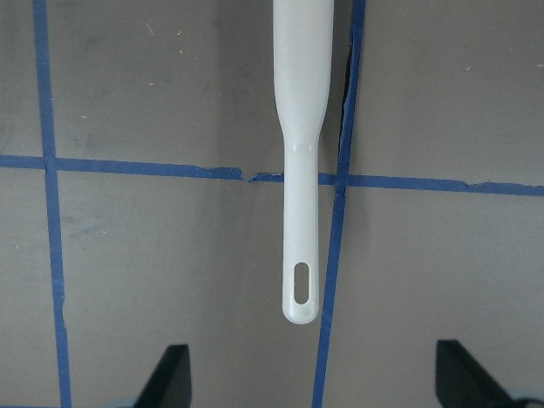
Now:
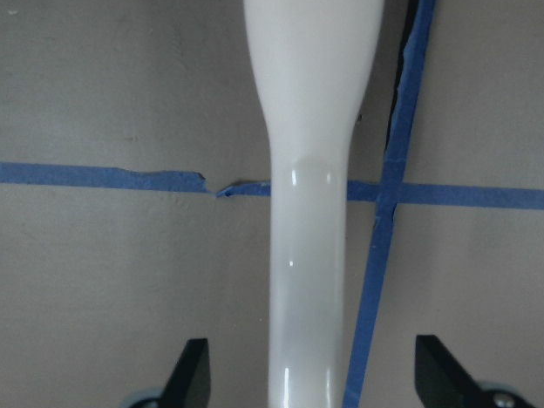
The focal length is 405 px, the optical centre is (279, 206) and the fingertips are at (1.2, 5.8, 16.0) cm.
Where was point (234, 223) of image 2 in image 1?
[256, 198]
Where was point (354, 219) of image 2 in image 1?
[323, 195]
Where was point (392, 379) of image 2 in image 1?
[350, 305]
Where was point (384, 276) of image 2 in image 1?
[341, 231]
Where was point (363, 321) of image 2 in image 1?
[331, 261]
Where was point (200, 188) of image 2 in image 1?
[238, 177]
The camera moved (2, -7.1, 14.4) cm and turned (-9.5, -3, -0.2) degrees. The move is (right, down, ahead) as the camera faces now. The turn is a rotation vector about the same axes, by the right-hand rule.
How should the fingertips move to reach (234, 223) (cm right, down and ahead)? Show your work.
In image 1: (256, 198)
Lens distortion: small
Without the rotation = (256, 198) rotated by (9.5, 3, 0.2) degrees = (277, 130)
Shift in y = 130 − 223 = -93 px
Pixels from centre = 130 − 206 = -76 px
Depth = (focal length × move down − pixels from centre × move ahead) ÷ shift = (405 × (-7.1) − (-76) × 14.4) ÷ (-93) = (-2875.5 − (-1094.4)) ÷ (-93) = -1781.1 ÷ (-93) = 19.2 cm
Right of the camera = (x − centre x) × depth ÷ focal length = (234 − 279) × 19.2 ÷ 405 = -2.1 cm
Down from the camera = (y − centre y) × depth ÷ focal length = (223 − 206) × 19.2 ÷ 405 = 0.8 cm
From the fingertips = (right, down, depth) − fingertips = (-2.1, 0.8, 19.2) − (1.2, 5.8, 16.0) = (-3.3, -5.0, 3.2) cm
Would the fingertips close on that exact spot? no
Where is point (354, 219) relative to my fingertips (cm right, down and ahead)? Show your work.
In image 1: (323, 195)
Lens distortion: small
Without the rotation = (323, 195) rotated by (9.5, 3, 0.2) degrees = (346, 127)
Shift in y = 127 − 219 = -92 px
Pixels from centre = 127 − 206 = -79 px
Depth = (focal length × move down − pixels from centre × move ahead) ÷ shift = (405 × (-7.1) − (-79) × 14.4) ÷ (-92) = (-2875.5 − (-1137.6)) ÷ (-92) = -1737.9 ÷ (-92) = 18.9 cm
Right of the camera = (x − centre x) × depth ÷ focal length = (354 − 279) × 18.9 ÷ 405 = 3.5 cm
Down from the camera = (y − centre y) × depth ÷ focal length = (219 − 206) × 18.9 ÷ 405 = 0.6 cm
From the fingertips = (right, down, depth) − fingertips = (3.5, 0.6, 18.9) − (1.2, 5.8, 16.0) = (2.3, -5.2, 2.9) cm
Would the fingertips close on that exact spot? no
